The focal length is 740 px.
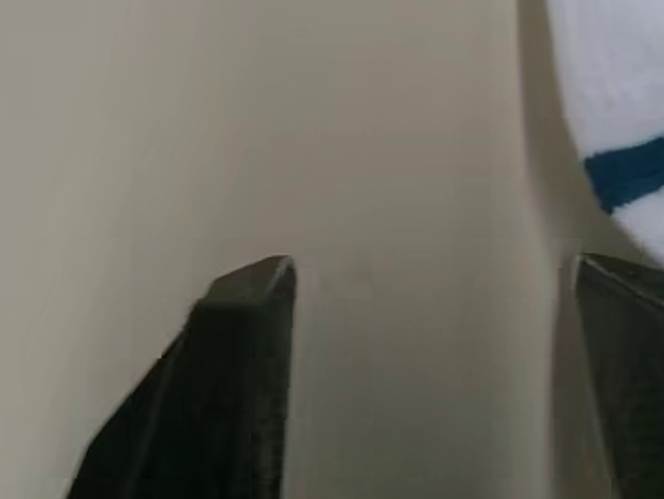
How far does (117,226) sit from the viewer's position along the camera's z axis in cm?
11.9

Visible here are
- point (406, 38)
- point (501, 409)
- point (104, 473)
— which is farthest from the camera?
point (406, 38)

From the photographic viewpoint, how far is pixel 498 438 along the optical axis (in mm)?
98

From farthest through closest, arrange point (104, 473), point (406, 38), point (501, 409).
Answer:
point (406, 38) > point (501, 409) > point (104, 473)

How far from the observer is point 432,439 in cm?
9.9

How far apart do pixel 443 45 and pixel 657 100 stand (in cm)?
3.6

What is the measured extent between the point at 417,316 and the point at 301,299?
0.056 feet

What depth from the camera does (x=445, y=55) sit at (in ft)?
0.396

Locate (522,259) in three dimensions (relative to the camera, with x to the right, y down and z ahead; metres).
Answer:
(0.027, 0.001, 0.105)

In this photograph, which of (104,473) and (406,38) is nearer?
(104,473)

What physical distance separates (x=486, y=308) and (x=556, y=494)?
26 mm

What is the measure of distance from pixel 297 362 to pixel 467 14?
0.212ft

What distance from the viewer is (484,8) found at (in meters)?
0.122

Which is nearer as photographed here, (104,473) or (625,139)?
(104,473)

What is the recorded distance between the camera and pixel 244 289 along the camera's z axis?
94mm

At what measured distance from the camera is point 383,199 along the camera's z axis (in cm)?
11.3

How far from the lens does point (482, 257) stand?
4.20 inches

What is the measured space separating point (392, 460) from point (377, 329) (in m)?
0.018

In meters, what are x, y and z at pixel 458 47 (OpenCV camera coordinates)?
(0.021, -0.034, 0.121)

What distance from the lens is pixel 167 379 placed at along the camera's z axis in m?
0.074

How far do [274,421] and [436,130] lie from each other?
52mm

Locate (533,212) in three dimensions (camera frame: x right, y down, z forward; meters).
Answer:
(0.029, -0.005, 0.107)
